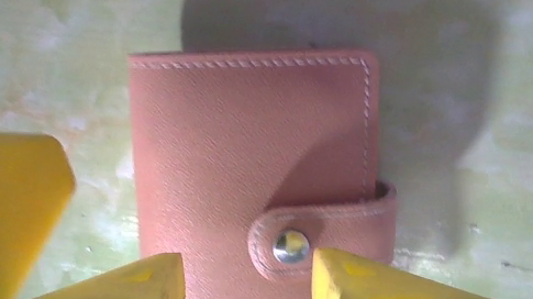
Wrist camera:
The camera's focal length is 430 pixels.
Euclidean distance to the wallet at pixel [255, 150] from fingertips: 3.4cm
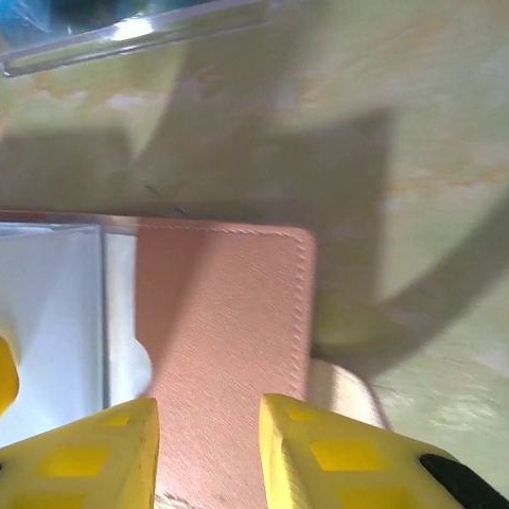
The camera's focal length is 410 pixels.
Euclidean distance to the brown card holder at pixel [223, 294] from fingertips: 3.9cm
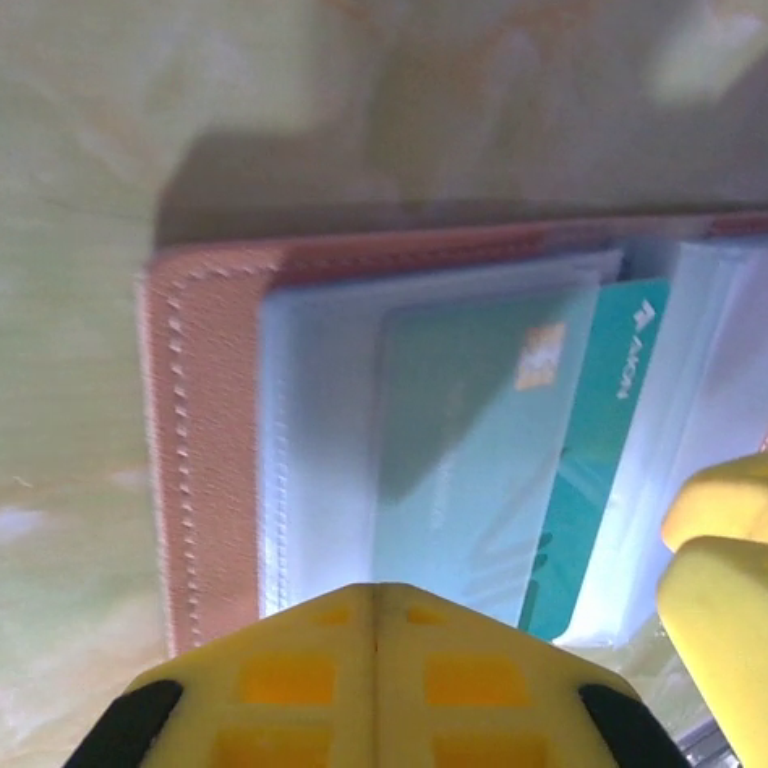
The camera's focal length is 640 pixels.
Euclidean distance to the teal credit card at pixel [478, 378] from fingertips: 3.3cm
